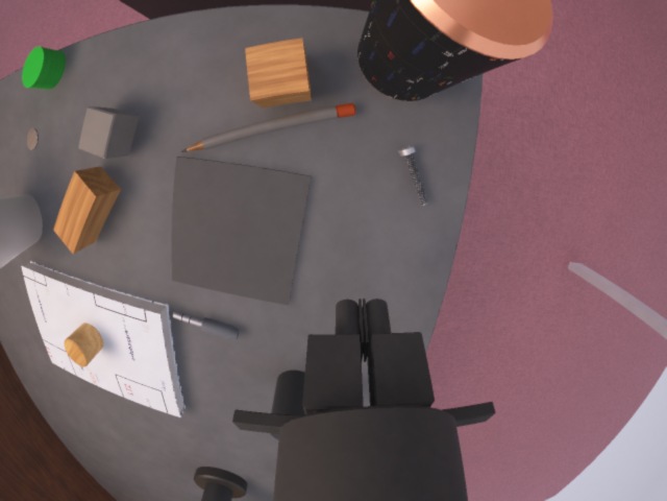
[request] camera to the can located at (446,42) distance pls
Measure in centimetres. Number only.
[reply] 7.3
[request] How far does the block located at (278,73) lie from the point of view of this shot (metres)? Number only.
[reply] 0.143
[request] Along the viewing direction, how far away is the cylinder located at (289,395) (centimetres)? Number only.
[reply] 22.6
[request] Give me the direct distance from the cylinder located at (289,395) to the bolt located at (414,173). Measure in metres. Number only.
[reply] 0.204
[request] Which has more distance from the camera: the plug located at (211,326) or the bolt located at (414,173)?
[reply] plug
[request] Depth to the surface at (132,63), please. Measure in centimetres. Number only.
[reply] 15.9
